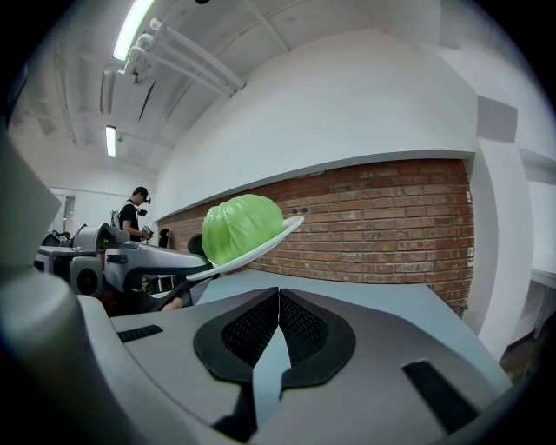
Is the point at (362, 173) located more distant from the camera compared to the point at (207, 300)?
Yes.
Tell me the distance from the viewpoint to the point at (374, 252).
59.7 cm.
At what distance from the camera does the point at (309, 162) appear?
67.5 cm.
